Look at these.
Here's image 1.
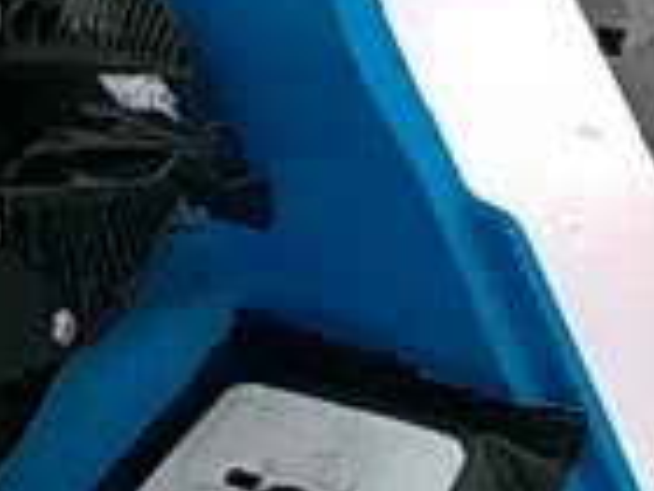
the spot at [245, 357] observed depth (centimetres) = 23.9
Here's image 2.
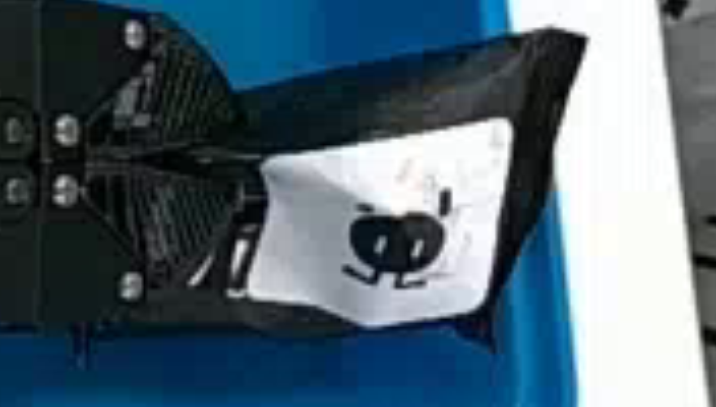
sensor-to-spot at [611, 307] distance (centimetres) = 38.1
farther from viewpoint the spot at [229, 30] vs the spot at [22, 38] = spot at [229, 30]
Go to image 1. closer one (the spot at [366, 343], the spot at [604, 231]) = spot at [366, 343]
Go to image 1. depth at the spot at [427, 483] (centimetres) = 19.4
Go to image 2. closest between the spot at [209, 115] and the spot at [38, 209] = spot at [38, 209]
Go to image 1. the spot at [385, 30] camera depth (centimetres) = 23.1
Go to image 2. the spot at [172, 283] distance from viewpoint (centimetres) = 17.9
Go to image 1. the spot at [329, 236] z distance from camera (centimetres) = 23.9
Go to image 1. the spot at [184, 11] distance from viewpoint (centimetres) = 25.7
